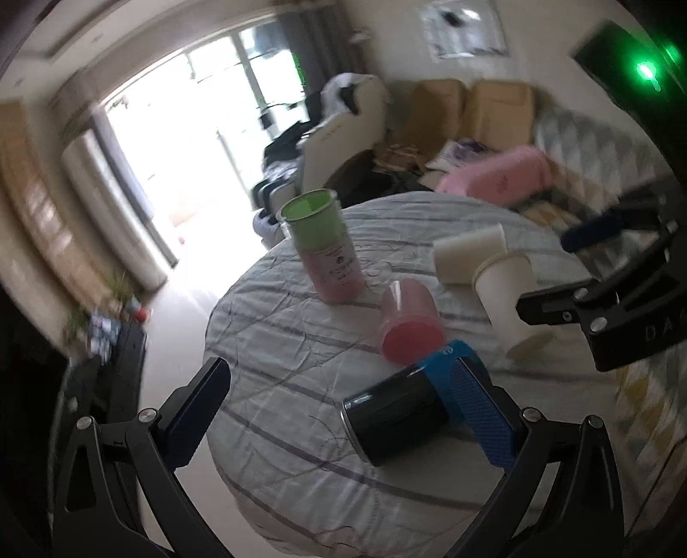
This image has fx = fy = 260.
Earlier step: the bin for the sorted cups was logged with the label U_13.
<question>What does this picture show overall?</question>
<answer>A robot's gripper jaws reach over a cloth-covered round table holding several cups in a bright living room, with another robot arm at the right.</answer>
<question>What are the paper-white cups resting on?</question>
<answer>They are resting on the cloth-covered round table.</answer>
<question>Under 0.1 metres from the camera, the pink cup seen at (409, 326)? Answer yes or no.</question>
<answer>No</answer>
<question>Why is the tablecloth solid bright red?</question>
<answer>It isn't red; the cloth is a pale grey-white with darker stripes.</answer>
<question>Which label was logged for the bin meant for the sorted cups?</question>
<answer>The bin was logged with the label U_13.</answer>
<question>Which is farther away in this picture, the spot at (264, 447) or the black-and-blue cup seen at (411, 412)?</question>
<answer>The more distant is the spot at (264, 447).</answer>
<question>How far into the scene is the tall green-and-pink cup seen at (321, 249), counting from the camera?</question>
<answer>I'd estimate 0.284 metres.</answer>
